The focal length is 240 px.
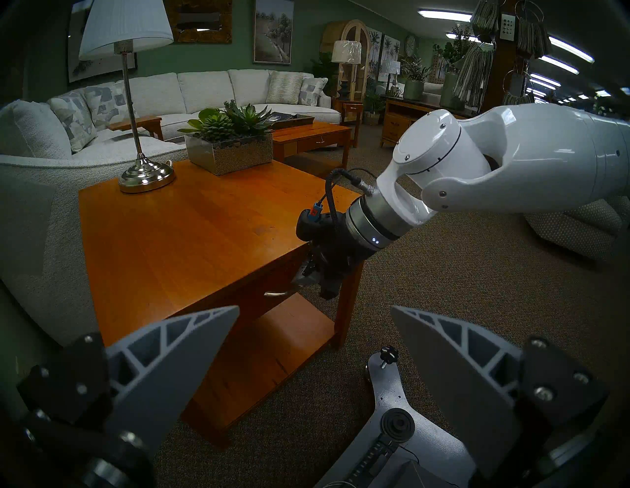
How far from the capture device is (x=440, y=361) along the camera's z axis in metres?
0.073

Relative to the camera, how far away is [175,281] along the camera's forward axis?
32.2 cm

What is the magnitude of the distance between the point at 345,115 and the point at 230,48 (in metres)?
1.748

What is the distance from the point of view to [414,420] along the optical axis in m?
0.614

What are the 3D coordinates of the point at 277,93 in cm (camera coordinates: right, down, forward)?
(-47.6, -199.4, 296.1)

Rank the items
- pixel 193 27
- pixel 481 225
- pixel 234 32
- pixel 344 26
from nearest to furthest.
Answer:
pixel 481 225, pixel 193 27, pixel 234 32, pixel 344 26

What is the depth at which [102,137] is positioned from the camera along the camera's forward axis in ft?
5.060

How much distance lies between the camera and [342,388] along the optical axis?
0.782 m

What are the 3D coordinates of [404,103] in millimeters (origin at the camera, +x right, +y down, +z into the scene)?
(1109, -1747, 2759)

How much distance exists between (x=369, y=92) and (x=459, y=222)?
4020 mm

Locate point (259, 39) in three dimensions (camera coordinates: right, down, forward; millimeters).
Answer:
(-752, -2787, 2840)

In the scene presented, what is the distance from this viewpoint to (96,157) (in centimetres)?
114.4

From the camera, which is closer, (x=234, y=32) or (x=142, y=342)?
(x=142, y=342)

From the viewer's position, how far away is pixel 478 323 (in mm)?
1025

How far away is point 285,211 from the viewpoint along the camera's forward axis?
501mm

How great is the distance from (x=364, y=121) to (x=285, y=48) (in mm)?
2172

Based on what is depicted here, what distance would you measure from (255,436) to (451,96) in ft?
10.748

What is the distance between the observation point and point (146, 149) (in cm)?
93.4

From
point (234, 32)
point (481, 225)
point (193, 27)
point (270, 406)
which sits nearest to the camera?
point (270, 406)

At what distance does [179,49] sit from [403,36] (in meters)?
5.049

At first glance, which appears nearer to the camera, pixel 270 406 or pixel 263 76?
pixel 270 406

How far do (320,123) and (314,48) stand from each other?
7.856ft

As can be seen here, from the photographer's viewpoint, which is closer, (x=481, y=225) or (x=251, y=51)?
(x=481, y=225)
